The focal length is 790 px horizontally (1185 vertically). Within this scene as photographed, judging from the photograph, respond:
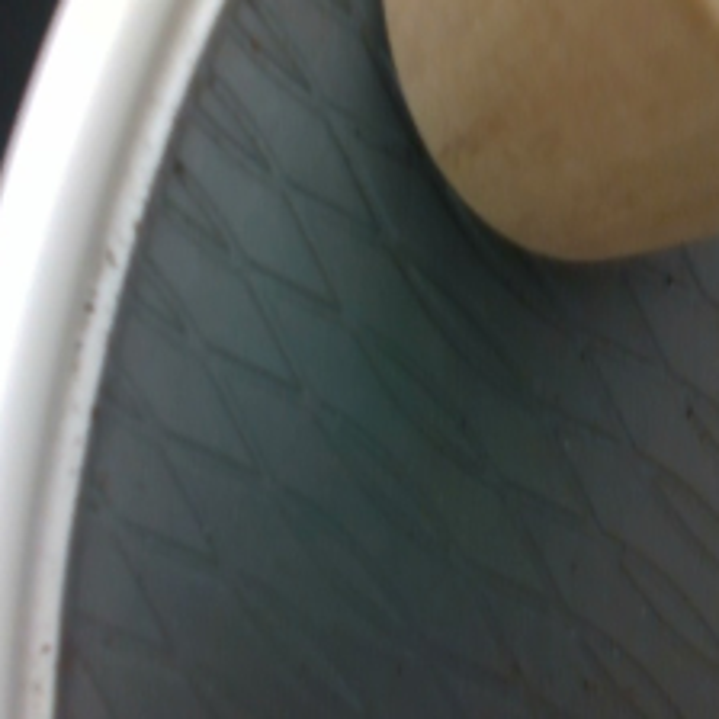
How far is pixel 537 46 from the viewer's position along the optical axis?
0.07 meters

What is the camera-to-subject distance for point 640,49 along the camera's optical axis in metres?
0.06

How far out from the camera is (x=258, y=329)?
0.380 feet

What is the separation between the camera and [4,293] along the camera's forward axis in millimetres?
104

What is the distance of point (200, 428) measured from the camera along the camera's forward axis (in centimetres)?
11.4

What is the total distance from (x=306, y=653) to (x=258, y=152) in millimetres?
50

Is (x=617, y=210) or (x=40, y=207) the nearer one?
(x=617, y=210)

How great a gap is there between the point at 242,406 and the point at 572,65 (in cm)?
6.2

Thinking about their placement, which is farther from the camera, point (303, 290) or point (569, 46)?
point (303, 290)

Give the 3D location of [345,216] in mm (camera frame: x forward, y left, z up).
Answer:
(118, 4, 14)

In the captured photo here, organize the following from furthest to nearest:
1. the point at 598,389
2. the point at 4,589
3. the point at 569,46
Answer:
the point at 598,389 → the point at 4,589 → the point at 569,46

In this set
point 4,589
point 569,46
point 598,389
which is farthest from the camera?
point 598,389

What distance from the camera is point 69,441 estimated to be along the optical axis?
0.11 meters

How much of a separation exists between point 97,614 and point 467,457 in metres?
0.06

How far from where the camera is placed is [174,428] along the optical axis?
0.372 feet

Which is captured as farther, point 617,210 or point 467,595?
point 467,595

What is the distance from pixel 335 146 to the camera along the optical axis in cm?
11.8

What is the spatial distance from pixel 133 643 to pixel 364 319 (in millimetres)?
45

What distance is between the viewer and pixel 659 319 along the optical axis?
0.416ft

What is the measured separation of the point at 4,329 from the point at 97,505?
2.0cm

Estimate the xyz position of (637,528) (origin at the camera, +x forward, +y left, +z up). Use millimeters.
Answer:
(126, -42, -18)

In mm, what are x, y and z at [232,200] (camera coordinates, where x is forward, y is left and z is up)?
(115, 20, 16)
